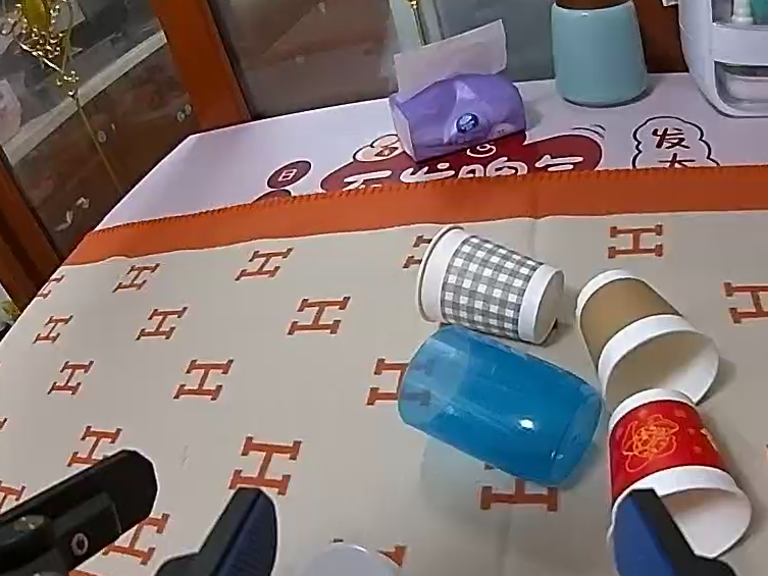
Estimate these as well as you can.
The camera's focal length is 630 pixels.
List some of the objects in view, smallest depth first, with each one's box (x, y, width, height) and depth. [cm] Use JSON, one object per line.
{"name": "red paper cup", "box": [608, 389, 144, 168], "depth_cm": 28.7}
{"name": "white plastic cup", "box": [577, 270, 143, 134], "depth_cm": 32.9}
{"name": "blue transparent cup", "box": [398, 325, 204, 162], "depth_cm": 33.2}
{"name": "checkered paper cup", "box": [418, 226, 146, 118], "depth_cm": 41.5}
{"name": "purple tissue pack", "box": [390, 73, 136, 89], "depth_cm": 65.0}

